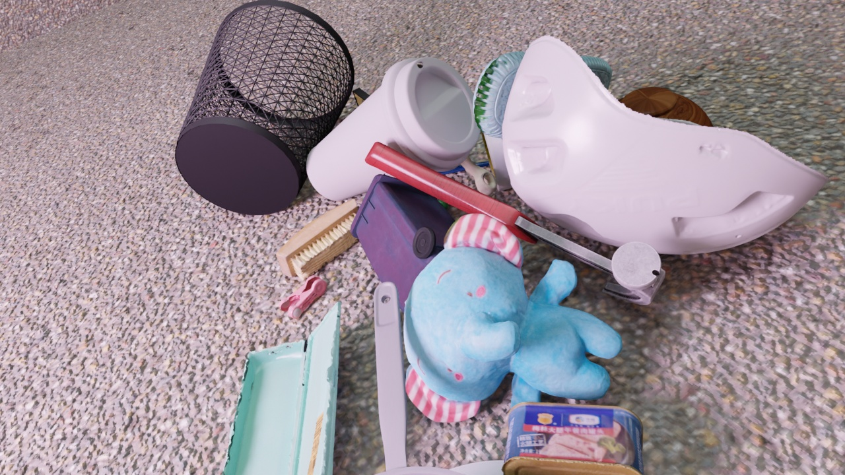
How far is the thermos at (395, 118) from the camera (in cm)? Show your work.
Edge pixels: (306, 161), (474, 114)
Actual size across the view ≈ 21.1 cm
Size in pixels = √((474 - 306)² + (161 - 114)²) = 174 px
Focal length ≈ 610 px
Distance = focal length × actual size / size in pixels = 610 × 21.1 / 174 = 74.0 cm
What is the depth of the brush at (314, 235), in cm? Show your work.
Edge pixels: (278, 261), (358, 205)
Actual size across the view ≈ 11.7 cm
Size in pixels = √((358 - 278)² + (261 - 205)²) = 98 px
Distance = focal length × actual size / size in pixels = 610 × 11.7 / 98 = 72.8 cm
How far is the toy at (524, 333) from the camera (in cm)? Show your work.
Edge pixels: (403, 336), (620, 336)
Actual size across the view ≈ 17.8 cm
Size in pixels = 620 - 403 = 217 px
Distance = focal length × actual size / size in pixels = 610 × 17.8 / 217 = 50.0 cm
